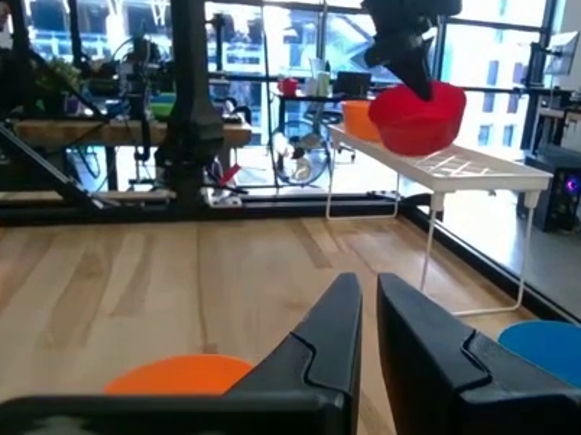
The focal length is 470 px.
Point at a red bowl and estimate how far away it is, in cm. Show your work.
Pixel: (416, 125)
Edge pixels: (374, 124), (462, 116)
Span in pixels = √((462 - 374)² + (124 - 116)²) = 88 px
Physical span ≈ 10.8 cm
Depth = focal length · physical span / span in pixels = 470 · 10.8 / 88 = 57.7 cm
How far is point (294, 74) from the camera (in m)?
3.78
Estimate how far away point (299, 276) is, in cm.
57.1
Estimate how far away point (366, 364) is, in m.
0.41
